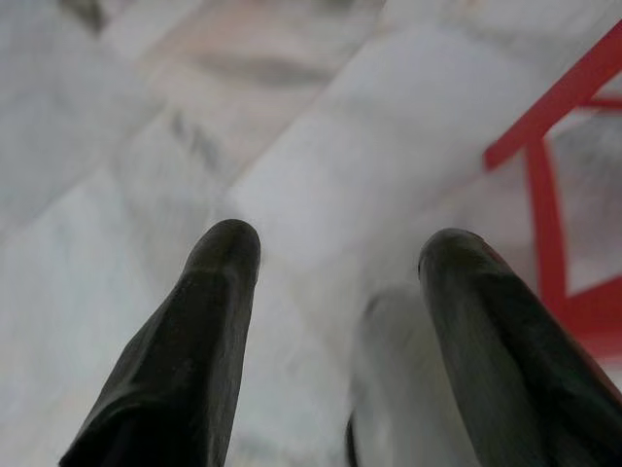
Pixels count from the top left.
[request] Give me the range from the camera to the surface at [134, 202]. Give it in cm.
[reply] 63.7 centimetres
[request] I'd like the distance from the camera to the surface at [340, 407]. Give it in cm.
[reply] 51.5 centimetres
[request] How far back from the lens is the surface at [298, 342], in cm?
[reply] 54.4 centimetres
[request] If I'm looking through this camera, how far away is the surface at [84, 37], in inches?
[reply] 31.8 inches
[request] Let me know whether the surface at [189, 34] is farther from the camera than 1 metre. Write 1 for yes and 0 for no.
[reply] 0
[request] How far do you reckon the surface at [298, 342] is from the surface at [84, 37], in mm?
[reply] 763 millimetres
